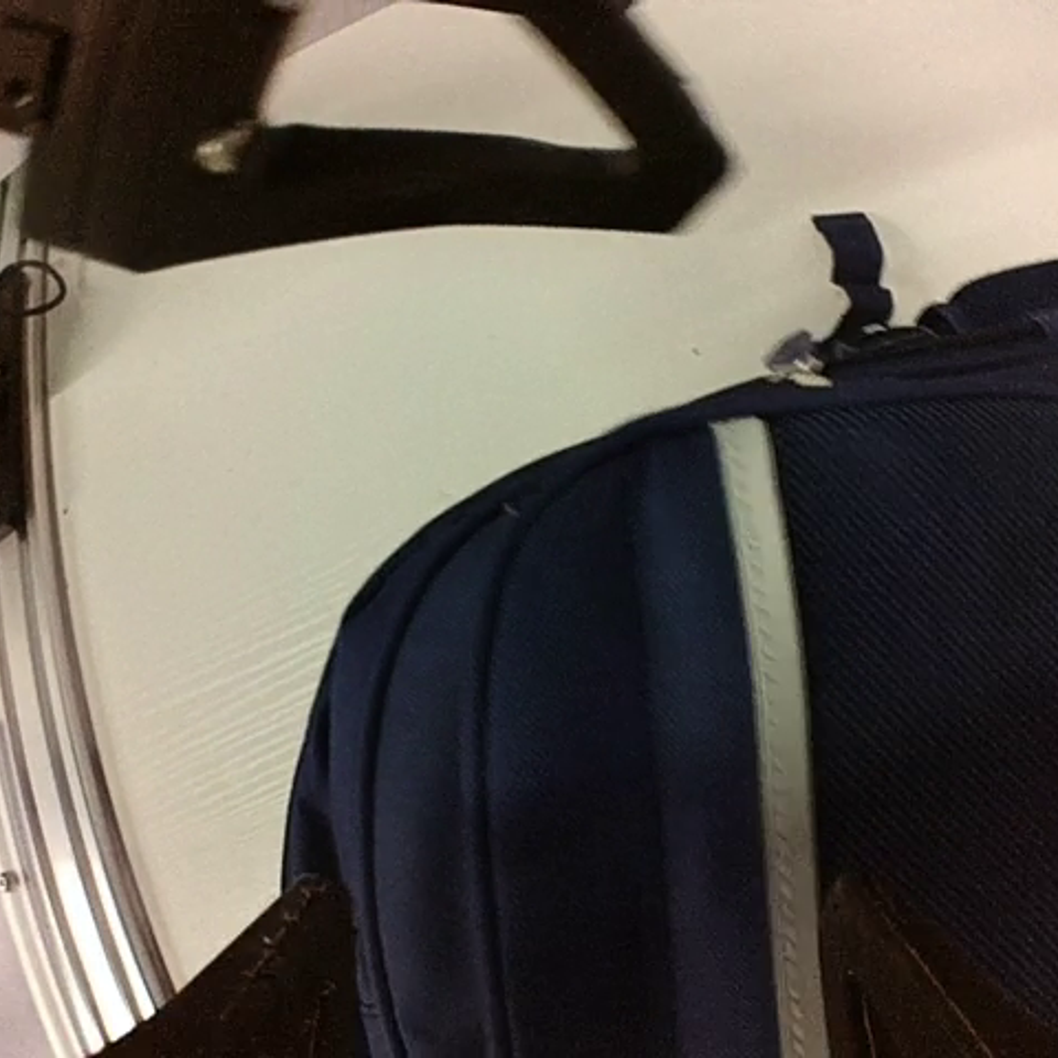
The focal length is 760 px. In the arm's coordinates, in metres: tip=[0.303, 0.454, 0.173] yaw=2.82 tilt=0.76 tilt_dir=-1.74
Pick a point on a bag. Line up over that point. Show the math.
Bag: pixel (922, 616)
Where the gripper would land: (635, 869)
Error right in the image ≈ 0.055 m
Error up in the image ≈ 0.045 m
Image right, in the arm's axes = (cos(yaw), sin(yaw)) = (cos(2.82), sin(2.82)) = (-0.949, 0.316)
Image up, in the arm's axes = (-sin(yaw), cos(yaw)) = (-0.316, -0.949)
Move = error right * image right + error up * image up = 0.055 * (-0.949, 0.316) + 0.045 * (-0.316, -0.949) = (-0.066, -0.025) m
New position = tip + move = (0.303, 0.454) + (-0.066, -0.025) = (0.237, 0.429) m
Distance to move = sqrt((-0.066)^2 + (-0.025)^2) = 0.071 m
Lined up before the move (within 0.02 m)? 0.071 >= 0.02, so no
